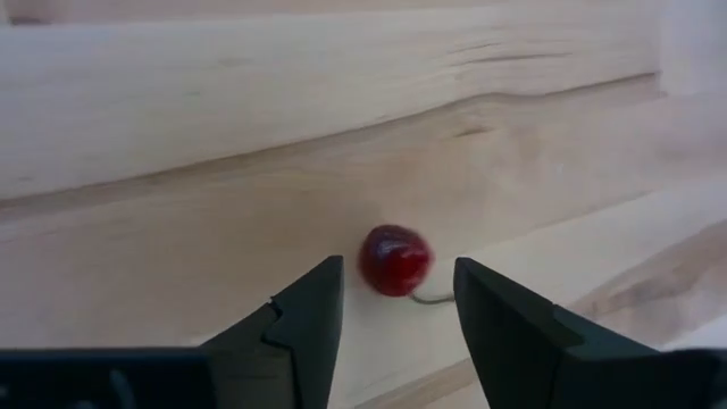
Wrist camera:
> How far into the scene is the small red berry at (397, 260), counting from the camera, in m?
Depth: 0.110 m.
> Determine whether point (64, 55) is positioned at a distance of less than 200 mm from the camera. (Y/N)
Y
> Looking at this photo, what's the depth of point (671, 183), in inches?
Looks like 7.3 in.
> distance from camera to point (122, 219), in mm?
Around 98 mm.
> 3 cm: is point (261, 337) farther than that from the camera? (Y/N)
Y
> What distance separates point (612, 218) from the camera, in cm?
Roughly 17.2 cm from the viewpoint.
